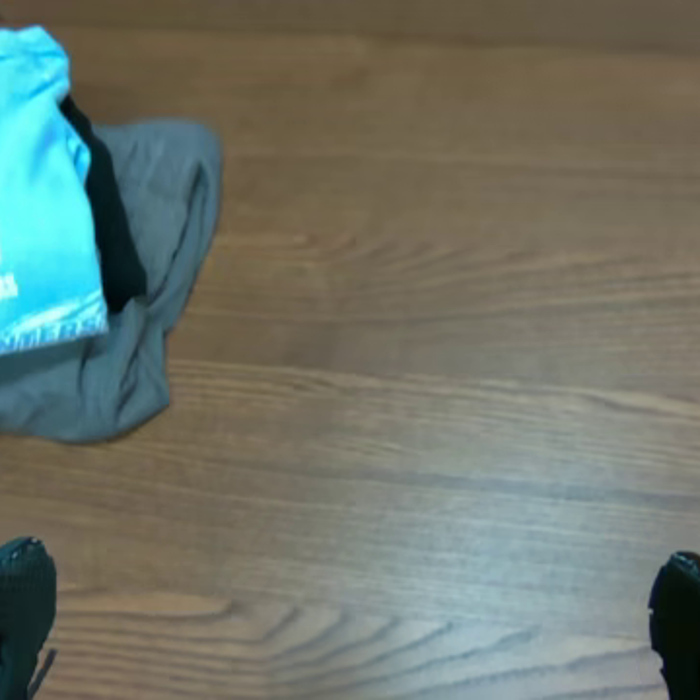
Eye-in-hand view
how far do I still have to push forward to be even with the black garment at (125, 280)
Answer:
33 cm
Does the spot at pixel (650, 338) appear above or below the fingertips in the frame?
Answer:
above
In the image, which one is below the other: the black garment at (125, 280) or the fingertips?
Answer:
the fingertips
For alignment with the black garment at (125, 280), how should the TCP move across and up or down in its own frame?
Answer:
16 cm left, 7 cm down
